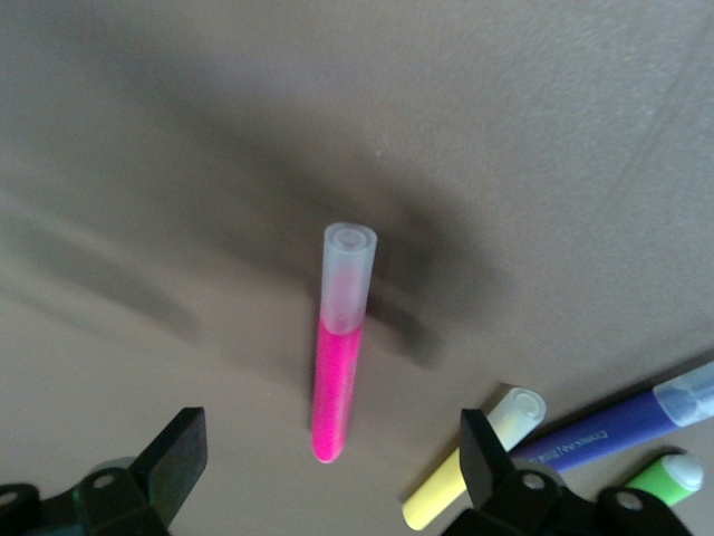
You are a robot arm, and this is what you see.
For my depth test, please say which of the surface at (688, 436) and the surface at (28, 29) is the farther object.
The surface at (688, 436)
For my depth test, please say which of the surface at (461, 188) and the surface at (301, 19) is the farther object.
The surface at (461, 188)
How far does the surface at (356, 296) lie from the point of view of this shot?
138 mm
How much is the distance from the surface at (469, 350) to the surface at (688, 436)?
96 mm
